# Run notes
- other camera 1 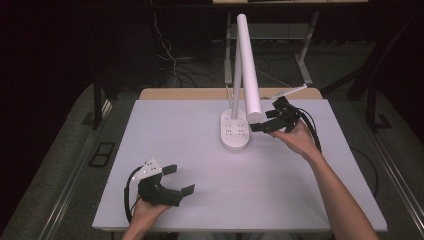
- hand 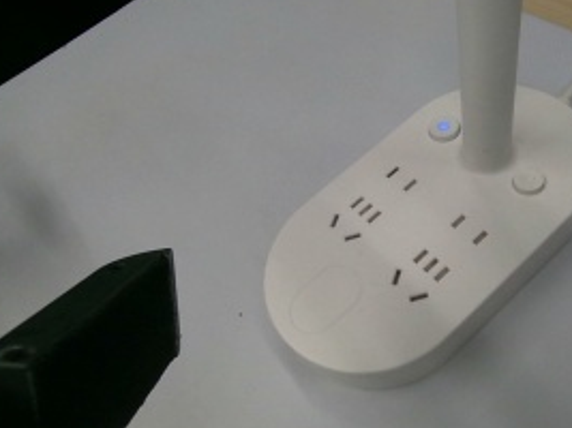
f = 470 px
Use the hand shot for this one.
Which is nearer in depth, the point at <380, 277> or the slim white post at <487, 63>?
the slim white post at <487, 63>
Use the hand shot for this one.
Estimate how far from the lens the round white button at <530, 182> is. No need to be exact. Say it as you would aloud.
twenty centimetres
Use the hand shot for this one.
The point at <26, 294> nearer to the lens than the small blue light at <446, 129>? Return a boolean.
false
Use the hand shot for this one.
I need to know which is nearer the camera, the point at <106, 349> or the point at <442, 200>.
the point at <106, 349>
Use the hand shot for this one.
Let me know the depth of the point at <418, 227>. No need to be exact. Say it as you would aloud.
twenty-one centimetres
